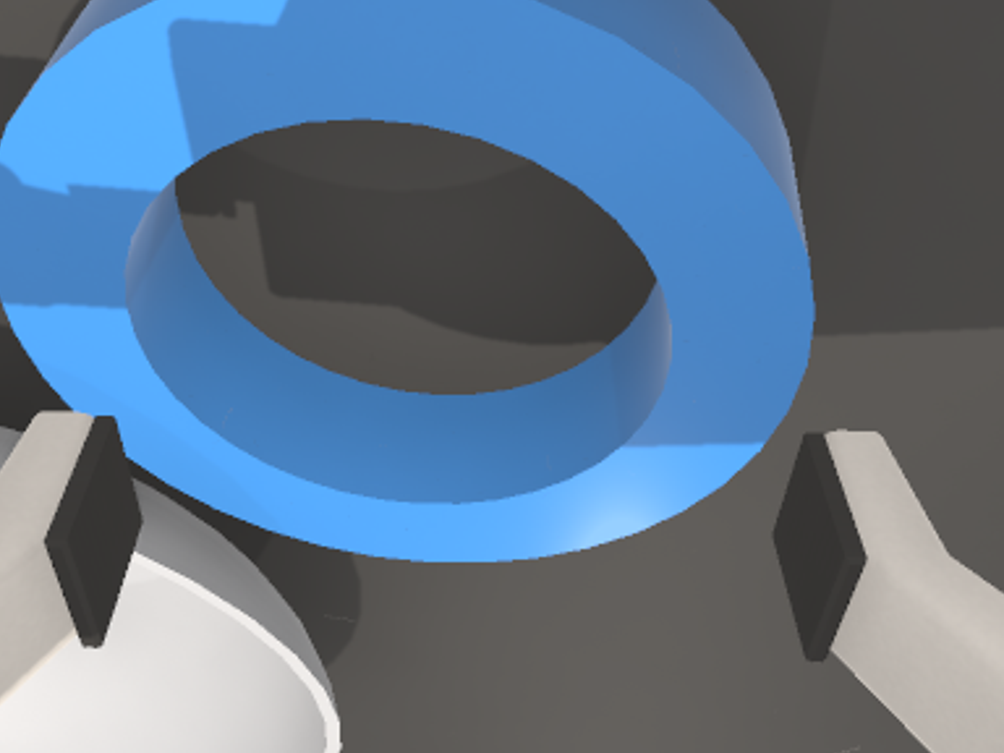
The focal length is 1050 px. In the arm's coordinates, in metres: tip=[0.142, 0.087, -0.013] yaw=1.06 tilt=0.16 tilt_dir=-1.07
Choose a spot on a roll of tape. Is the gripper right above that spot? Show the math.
Roll of tape: at (448, 48)
Going straight down, the gripper lands at: (501, 169)
Offset right in the picture ~ -0.005 m
Offset up in the picture ~ 0.034 m
Picture right, in the arm's axes = (cos(yaw), sin(yaw)) = (cos(1.06), sin(1.06)) = (0.489, 0.872)
Picture up, in the arm's axes = (-sin(yaw), cos(yaw)) = (-0.872, 0.489)
Move = offset right * picture right + offset up * picture up = -0.005 * (0.489, 0.872) + 0.034 * (-0.872, 0.489) = (-0.032, 0.012) m
Target = tip + move = (0.142, 0.087) + (-0.032, 0.012) = (0.110, 0.099) m
Distance to move = sqrt((-0.032)**2 + 0.012**2) = 0.034 m
Lined up (within 0.02 m)? 0.034 >= 0.02, so no
